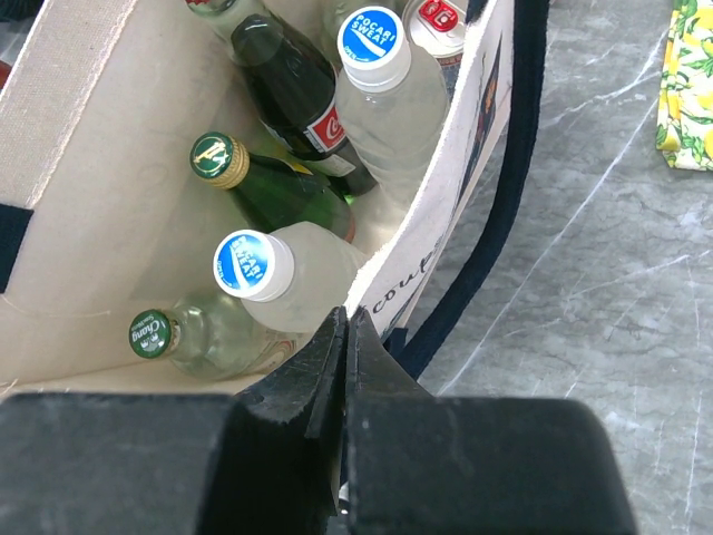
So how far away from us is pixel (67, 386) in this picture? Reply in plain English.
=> Looking through the camera, pixel (67, 386) is about 243 mm away.
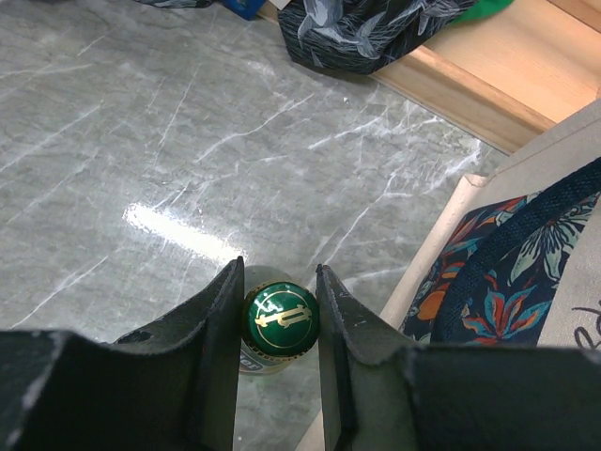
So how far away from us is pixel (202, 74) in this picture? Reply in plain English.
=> Looking through the camera, pixel (202, 74) is about 338 mm away.
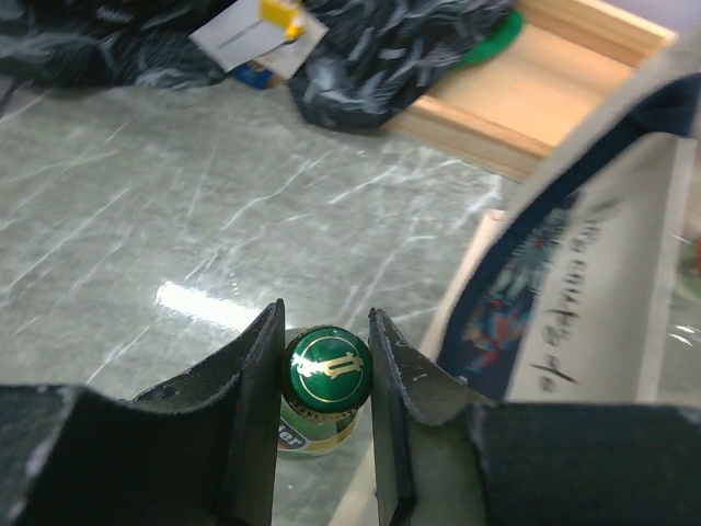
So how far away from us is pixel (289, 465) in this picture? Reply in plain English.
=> Looking through the camera, pixel (289, 465) is about 90 mm away.
